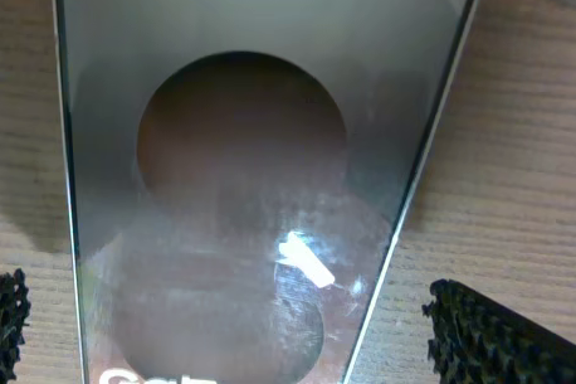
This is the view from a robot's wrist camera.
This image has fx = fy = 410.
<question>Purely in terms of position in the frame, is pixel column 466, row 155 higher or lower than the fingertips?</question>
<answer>Higher.</answer>
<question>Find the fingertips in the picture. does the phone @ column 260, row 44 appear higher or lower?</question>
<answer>Higher.</answer>
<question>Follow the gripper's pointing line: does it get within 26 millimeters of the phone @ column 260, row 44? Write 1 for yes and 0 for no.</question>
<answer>0</answer>
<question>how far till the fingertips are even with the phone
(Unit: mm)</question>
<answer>16 millimeters.</answer>
